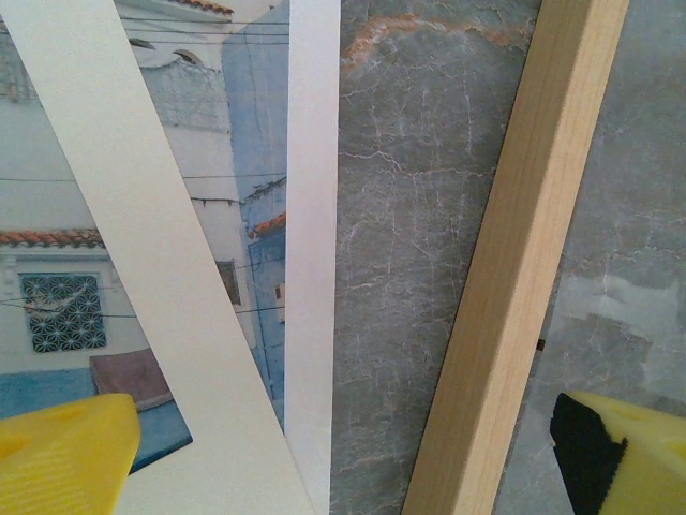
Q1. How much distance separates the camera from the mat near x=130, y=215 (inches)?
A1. Approx. 4.5 in

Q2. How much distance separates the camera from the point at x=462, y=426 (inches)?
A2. Approx. 5.9 in

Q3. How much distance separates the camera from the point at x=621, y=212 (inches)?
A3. Approx. 8.1 in

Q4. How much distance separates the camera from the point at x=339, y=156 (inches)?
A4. Approx. 5.5 in

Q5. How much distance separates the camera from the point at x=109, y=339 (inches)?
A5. Approx. 4.5 in

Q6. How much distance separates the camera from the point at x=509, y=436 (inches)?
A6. Approx. 6.0 in

